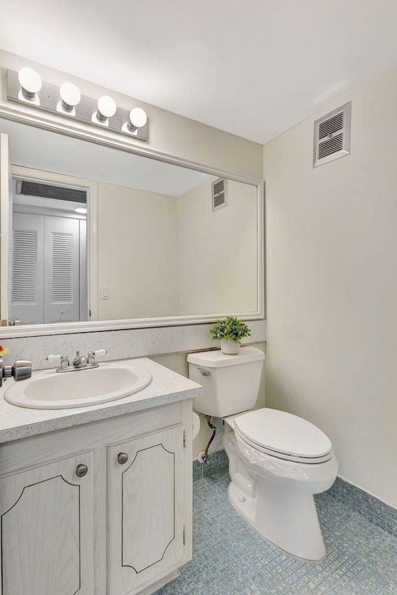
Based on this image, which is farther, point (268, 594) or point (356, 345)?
point (356, 345)

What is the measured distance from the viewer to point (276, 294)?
2047 mm

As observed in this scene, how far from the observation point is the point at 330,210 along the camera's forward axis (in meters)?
1.69

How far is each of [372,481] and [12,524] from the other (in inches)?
61.8

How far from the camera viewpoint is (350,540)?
4.65 feet

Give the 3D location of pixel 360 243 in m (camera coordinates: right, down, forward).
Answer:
(0.83, -0.28, 1.55)

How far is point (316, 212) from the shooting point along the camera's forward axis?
1.76 metres

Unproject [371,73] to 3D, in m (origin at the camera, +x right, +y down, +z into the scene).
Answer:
(0.83, -1.08, 1.45)

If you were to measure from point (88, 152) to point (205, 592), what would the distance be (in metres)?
1.97

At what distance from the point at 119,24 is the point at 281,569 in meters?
2.32

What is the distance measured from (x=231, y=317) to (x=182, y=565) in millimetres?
1185

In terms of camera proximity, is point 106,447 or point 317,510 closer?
point 106,447

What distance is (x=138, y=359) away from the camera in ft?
5.17

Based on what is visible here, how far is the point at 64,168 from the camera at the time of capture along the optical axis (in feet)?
4.73

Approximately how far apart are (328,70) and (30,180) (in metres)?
1.49

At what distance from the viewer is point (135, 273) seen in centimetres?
166

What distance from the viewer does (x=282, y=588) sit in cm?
120

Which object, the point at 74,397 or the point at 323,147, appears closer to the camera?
the point at 74,397

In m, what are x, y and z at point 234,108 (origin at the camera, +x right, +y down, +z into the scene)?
(0.21, -1.08, 1.72)

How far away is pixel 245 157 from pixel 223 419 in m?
1.68

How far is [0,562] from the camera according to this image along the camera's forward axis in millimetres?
821

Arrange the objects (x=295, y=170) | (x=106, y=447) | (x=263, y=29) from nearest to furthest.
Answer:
(x=106, y=447) < (x=263, y=29) < (x=295, y=170)

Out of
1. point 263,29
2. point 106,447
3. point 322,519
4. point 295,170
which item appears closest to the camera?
point 106,447
